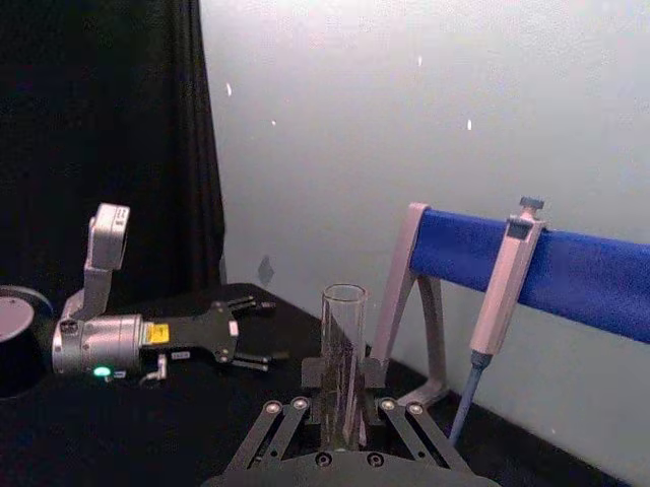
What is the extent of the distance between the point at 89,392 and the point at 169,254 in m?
0.538

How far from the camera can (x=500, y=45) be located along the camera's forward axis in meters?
0.451

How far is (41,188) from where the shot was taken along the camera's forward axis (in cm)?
84.3

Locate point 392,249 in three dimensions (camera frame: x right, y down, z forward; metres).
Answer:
(0.109, 0.008, 0.630)

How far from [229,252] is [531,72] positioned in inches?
32.57

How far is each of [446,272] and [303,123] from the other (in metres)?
0.452

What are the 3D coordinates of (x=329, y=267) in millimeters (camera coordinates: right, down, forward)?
(13, 45, 758)

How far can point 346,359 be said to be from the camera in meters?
0.139

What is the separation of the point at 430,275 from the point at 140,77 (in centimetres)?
84.9

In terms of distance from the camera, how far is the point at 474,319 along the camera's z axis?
53.2 centimetres

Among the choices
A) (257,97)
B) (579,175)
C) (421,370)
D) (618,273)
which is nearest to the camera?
(618,273)

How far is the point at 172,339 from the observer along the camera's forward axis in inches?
16.41

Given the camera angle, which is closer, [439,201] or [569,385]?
[569,385]

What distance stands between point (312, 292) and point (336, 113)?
0.351 m

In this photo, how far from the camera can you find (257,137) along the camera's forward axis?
2.866 feet

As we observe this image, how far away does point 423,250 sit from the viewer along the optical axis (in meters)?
0.436

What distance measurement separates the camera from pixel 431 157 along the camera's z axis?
54.8cm

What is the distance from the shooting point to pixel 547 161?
0.433m

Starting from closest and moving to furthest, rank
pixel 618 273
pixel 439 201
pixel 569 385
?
1. pixel 618 273
2. pixel 569 385
3. pixel 439 201

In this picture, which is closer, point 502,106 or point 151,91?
point 502,106

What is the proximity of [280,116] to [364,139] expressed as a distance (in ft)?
0.770

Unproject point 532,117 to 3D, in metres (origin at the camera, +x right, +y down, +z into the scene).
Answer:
(0.231, -0.140, 0.437)

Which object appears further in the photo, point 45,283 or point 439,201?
point 45,283
